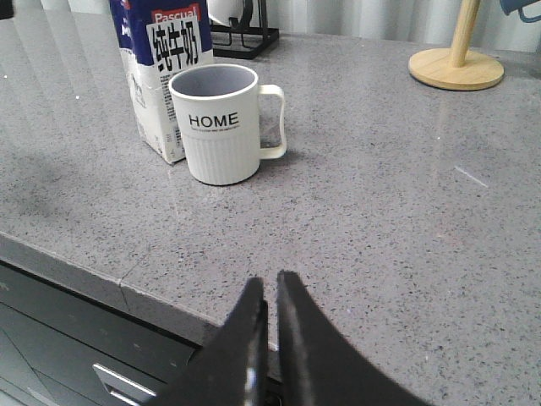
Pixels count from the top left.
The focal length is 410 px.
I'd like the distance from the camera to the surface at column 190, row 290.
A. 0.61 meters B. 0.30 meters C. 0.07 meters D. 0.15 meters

B.

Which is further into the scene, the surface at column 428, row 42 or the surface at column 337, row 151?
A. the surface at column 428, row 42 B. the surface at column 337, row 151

A.

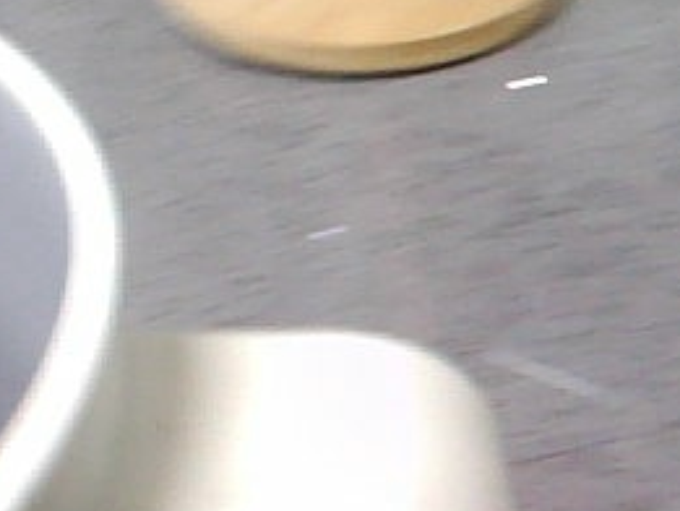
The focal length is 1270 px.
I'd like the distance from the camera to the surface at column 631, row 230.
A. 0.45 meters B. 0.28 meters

B.

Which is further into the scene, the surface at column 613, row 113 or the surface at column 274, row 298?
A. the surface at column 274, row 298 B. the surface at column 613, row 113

B.

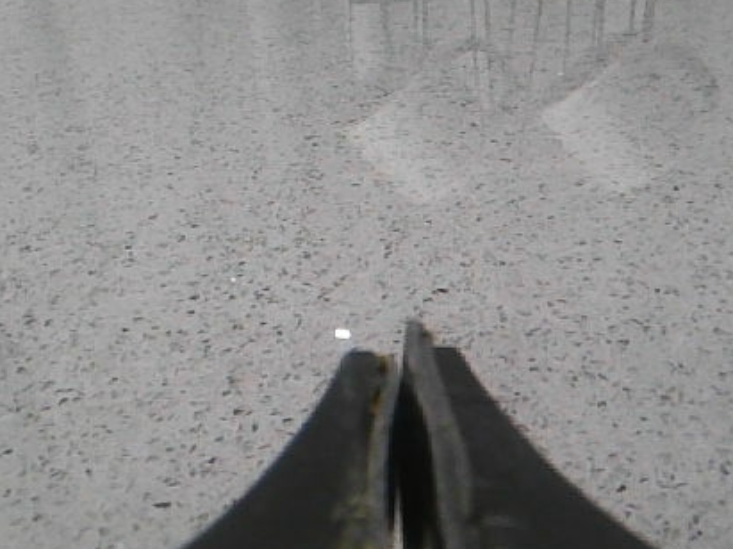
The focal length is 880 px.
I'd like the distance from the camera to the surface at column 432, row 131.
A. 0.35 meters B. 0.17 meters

A.

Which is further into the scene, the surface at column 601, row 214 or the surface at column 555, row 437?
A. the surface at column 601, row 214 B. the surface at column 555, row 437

A.

